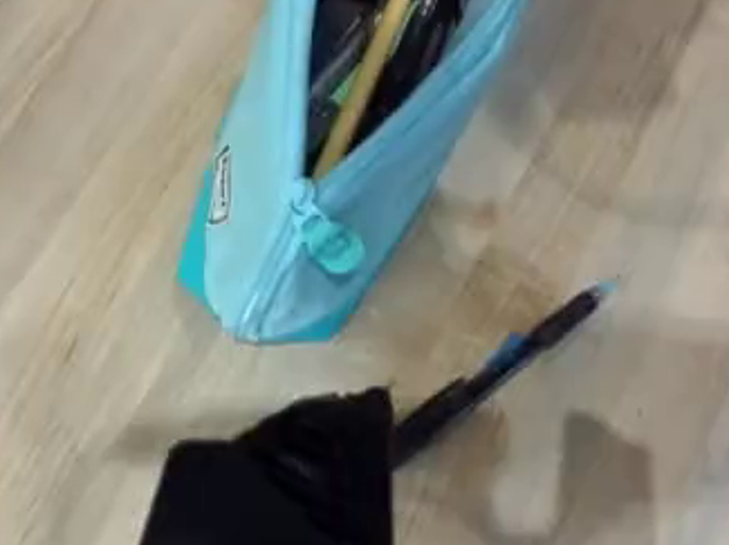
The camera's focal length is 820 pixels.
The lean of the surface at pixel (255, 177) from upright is 26°.
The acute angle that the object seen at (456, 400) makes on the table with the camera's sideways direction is 37°.
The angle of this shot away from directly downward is 16°.
